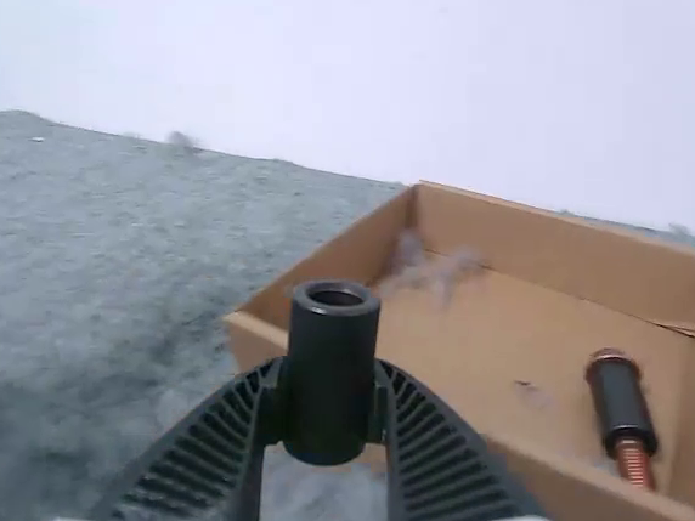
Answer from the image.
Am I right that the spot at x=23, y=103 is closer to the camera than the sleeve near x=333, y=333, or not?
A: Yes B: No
B
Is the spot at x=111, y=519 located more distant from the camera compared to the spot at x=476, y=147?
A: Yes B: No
B
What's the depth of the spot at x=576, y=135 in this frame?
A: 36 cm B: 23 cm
A
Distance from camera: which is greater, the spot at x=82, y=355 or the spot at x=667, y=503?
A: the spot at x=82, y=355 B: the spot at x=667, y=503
A
